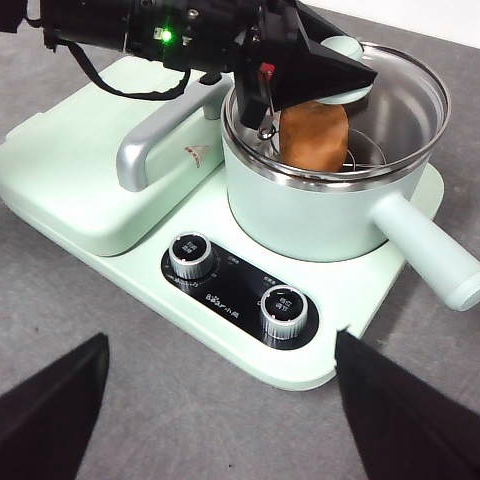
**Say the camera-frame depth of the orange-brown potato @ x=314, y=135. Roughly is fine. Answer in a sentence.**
The orange-brown potato @ x=314, y=135 sits 0.33 m from the camera.

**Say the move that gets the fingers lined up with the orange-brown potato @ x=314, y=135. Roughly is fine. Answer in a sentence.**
The planar move that aligns the end effector with the orange-brown potato @ x=314, y=135 is 0.07 m to the right and 0.02 m up.

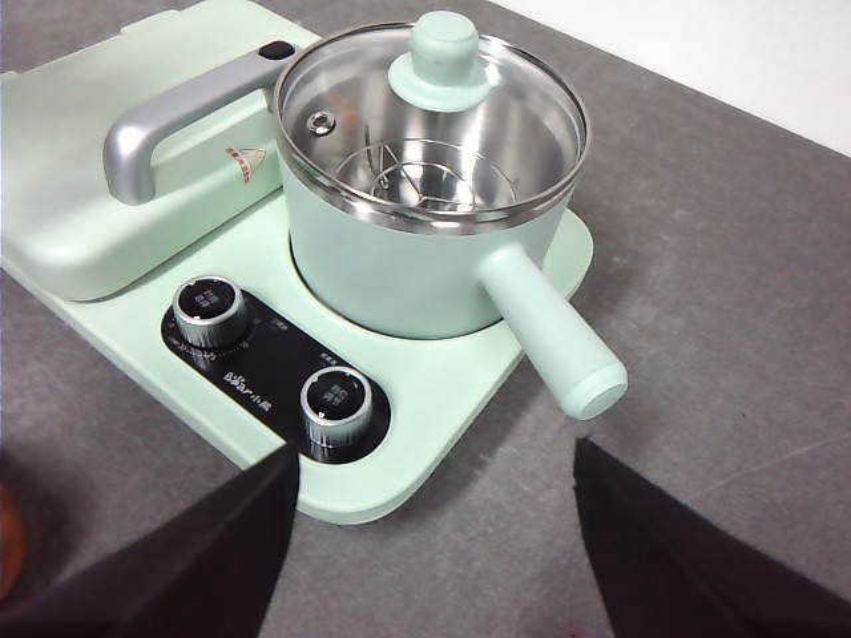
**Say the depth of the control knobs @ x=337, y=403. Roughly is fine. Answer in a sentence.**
The control knobs @ x=337, y=403 sit 0.28 m from the camera.

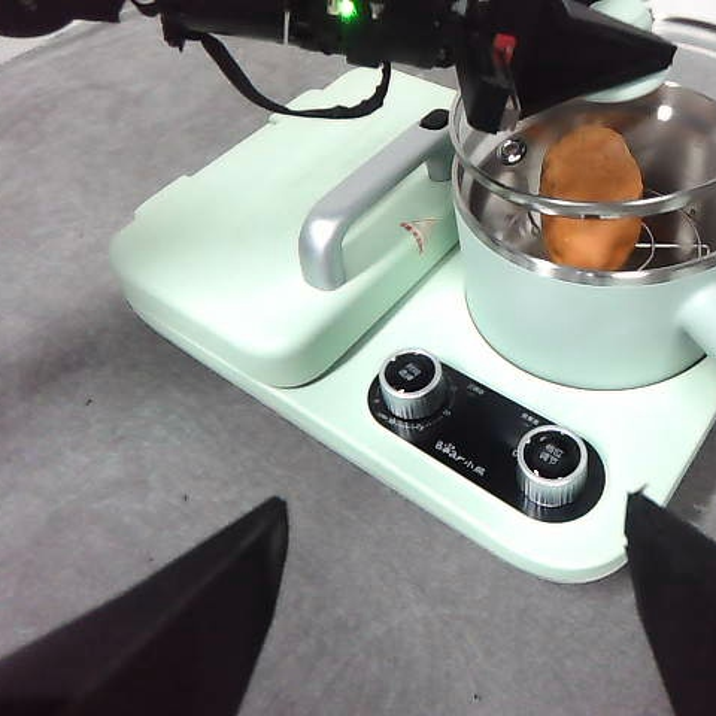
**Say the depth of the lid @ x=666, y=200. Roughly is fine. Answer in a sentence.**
The lid @ x=666, y=200 sits 0.29 m from the camera.

